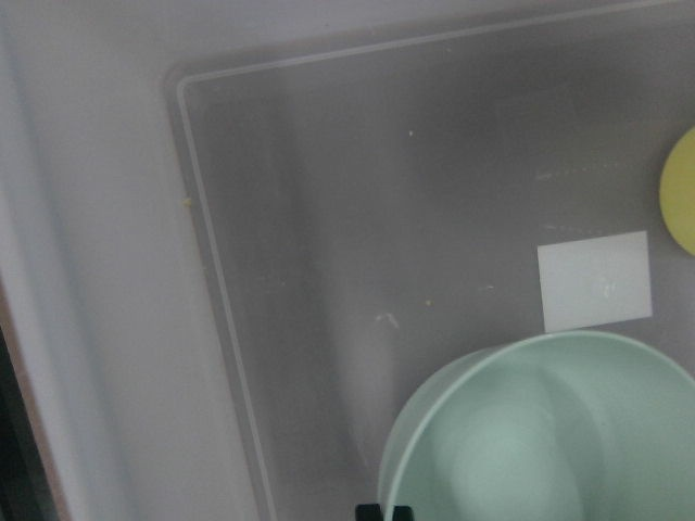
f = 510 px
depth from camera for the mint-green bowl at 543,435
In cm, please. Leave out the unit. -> 19.9
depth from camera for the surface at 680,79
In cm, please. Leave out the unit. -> 19.3
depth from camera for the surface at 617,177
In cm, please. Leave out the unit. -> 19.5
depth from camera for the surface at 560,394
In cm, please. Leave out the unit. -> 19.6
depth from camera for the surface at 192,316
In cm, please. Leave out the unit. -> 18.8
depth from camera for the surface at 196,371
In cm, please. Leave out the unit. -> 19.1
